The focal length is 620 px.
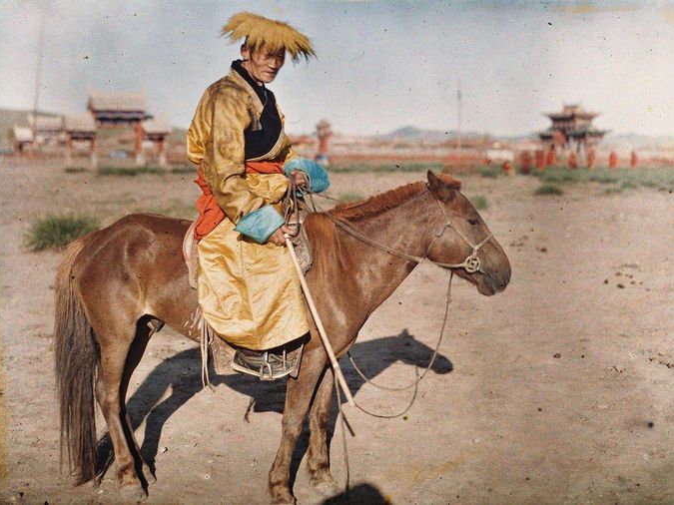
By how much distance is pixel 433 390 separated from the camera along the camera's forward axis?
6355mm

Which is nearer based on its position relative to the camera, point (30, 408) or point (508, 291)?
point (30, 408)

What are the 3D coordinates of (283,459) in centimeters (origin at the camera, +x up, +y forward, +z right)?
(-145, 431, -38)

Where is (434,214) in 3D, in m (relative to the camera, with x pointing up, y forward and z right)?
(0.26, 4.19, 0.67)

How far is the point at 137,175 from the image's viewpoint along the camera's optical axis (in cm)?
3548

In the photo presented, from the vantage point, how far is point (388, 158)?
52.9 m

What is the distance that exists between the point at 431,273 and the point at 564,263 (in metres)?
2.67

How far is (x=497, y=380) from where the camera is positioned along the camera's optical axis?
6.56 m

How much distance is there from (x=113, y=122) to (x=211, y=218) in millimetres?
53900

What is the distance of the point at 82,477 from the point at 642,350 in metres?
5.94

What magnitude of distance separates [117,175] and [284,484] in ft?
111

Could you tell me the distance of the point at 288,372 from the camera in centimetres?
411

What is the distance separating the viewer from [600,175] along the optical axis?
3414 centimetres

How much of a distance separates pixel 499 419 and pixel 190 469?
9.01 ft

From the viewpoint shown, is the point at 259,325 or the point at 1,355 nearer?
the point at 259,325

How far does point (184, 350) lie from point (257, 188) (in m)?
4.06

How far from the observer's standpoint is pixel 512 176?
35367 mm

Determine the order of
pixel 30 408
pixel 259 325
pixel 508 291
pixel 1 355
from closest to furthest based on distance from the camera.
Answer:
pixel 259 325 → pixel 30 408 → pixel 1 355 → pixel 508 291

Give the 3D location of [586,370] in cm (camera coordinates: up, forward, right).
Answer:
(-127, 662, 268)

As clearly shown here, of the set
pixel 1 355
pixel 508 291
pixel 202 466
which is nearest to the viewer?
pixel 202 466

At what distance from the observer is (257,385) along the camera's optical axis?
257 inches

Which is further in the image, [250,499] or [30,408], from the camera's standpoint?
[30,408]

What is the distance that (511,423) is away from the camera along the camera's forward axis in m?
5.51
